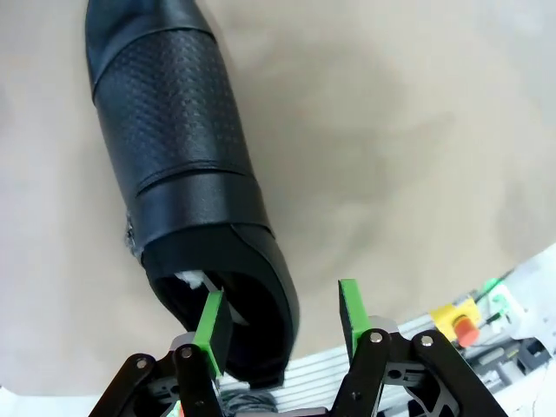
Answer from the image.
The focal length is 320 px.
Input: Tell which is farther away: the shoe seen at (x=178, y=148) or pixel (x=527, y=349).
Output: pixel (x=527, y=349)
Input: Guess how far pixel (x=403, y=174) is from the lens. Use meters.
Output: 0.224 meters
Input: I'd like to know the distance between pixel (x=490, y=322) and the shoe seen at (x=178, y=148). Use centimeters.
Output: 58.7 centimeters
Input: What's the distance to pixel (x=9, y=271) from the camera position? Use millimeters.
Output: 240 millimeters
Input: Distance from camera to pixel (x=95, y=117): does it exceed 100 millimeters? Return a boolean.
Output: true
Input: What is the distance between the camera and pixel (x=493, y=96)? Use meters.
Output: 0.198 meters
